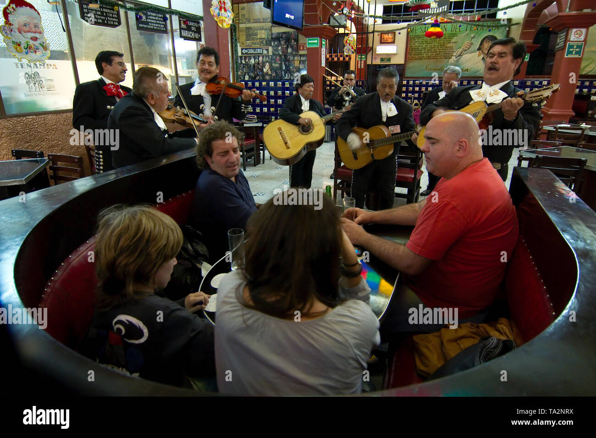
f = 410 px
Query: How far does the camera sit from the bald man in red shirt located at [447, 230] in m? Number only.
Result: 1.43
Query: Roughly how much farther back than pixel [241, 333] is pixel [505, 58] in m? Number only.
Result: 1.26
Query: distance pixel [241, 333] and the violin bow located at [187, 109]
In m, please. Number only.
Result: 2.15
